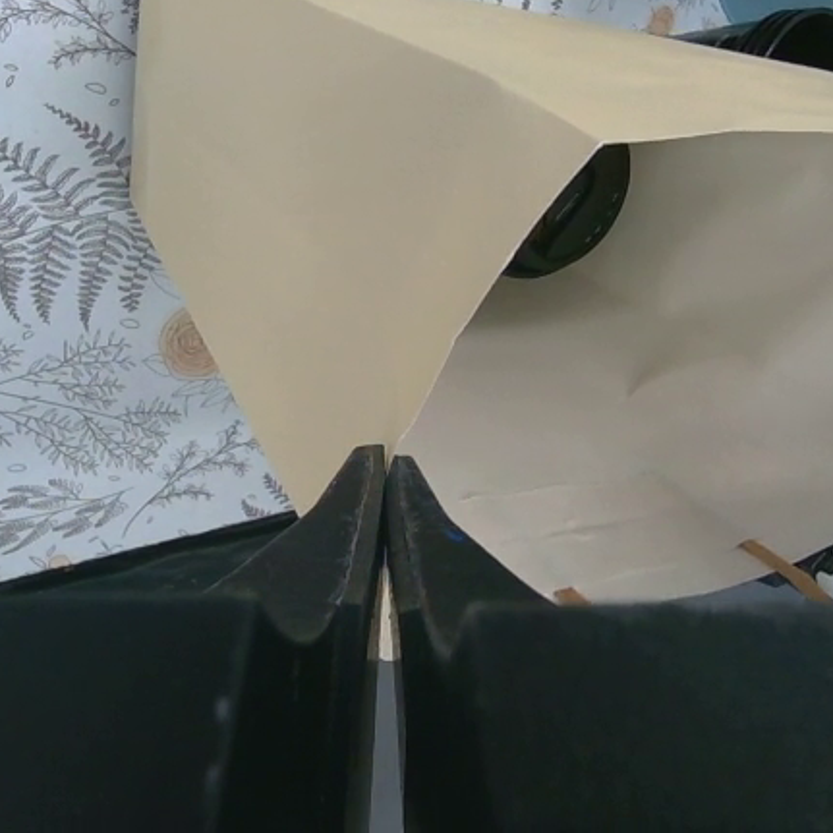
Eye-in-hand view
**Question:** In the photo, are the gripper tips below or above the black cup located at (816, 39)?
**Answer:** Below.

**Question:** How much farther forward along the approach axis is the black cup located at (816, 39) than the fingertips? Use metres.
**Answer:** 0.300 metres.

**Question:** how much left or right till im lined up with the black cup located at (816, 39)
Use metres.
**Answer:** 0.219 metres to the right.

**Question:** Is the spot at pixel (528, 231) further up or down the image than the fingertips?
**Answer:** Up.

